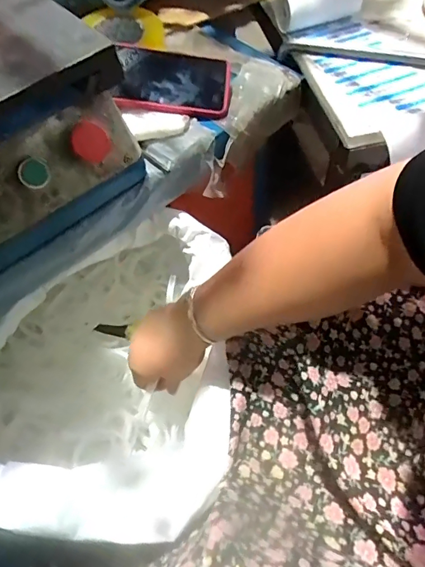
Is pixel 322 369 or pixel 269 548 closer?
pixel 269 548

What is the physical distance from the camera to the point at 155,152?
52.7 cm

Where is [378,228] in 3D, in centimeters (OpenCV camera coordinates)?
(10.9, -3.6, 28.0)

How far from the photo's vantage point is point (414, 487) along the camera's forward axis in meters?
0.37

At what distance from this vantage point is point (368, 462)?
0.37m

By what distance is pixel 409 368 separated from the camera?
0.38m

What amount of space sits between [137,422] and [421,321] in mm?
328

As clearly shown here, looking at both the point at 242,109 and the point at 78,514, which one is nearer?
the point at 78,514

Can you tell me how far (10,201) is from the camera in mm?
423

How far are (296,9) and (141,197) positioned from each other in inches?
13.71

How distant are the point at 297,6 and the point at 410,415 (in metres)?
0.55

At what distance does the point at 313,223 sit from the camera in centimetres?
31.9

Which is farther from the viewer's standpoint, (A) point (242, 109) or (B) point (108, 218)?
(A) point (242, 109)

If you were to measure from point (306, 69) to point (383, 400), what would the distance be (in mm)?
448

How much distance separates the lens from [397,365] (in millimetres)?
386

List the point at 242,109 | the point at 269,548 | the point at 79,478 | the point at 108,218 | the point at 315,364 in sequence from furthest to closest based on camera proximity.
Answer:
the point at 242,109 > the point at 108,218 > the point at 79,478 > the point at 315,364 > the point at 269,548

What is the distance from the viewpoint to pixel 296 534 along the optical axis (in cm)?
34.4

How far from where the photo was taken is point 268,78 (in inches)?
22.89

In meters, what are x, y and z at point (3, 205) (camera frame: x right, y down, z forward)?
(-0.206, -0.077, 0.420)

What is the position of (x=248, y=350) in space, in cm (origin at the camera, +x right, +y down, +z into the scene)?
(3.8, 7.1, 44.9)

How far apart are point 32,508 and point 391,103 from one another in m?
0.59

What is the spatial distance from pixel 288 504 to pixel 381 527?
8.2 cm

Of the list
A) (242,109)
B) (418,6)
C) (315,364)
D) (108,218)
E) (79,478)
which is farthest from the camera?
(418,6)
